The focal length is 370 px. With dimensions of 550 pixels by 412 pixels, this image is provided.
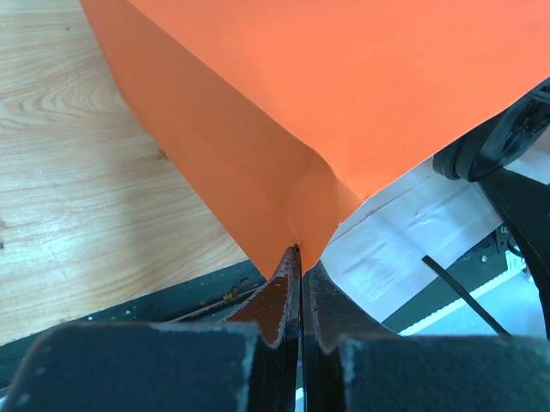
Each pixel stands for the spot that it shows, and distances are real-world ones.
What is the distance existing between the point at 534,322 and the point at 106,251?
63.9cm

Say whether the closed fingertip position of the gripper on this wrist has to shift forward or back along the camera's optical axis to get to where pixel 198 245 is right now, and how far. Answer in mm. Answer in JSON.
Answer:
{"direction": "forward", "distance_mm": 200}

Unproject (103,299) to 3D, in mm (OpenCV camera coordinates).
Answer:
(-142, 79, 320)

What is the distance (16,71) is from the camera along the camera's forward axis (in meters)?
0.287

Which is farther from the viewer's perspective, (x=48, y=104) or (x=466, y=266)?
(x=466, y=266)

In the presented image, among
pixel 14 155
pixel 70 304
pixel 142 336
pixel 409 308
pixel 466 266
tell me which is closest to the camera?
pixel 142 336

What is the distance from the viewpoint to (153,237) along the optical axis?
0.333 m

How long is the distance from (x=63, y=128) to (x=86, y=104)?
0.085 feet

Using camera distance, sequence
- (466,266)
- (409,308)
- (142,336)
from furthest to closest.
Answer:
1. (466,266)
2. (409,308)
3. (142,336)

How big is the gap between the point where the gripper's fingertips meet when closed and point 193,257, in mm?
218

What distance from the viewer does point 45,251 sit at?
0.989ft

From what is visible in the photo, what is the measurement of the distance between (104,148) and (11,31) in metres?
0.100

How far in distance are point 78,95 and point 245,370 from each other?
32.6 cm

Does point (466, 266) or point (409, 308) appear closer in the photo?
point (409, 308)

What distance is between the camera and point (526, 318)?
562mm

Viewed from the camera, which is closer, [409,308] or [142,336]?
[142,336]

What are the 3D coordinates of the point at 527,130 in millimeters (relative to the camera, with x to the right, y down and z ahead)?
(142, -42, 197)

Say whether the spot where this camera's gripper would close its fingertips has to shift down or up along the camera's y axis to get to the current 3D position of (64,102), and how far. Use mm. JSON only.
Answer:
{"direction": "up", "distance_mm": 99}

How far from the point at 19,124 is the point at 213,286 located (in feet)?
0.675

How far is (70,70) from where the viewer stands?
0.984ft

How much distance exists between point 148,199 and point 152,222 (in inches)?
0.80

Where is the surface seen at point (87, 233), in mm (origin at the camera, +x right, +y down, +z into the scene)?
(-151, 22, 312)

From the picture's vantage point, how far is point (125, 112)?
317mm

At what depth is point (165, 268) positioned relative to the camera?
338mm

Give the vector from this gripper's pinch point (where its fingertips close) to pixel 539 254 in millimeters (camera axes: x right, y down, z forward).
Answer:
(132, 7, 39)

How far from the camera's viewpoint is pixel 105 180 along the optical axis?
0.314m

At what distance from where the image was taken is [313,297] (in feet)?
0.300
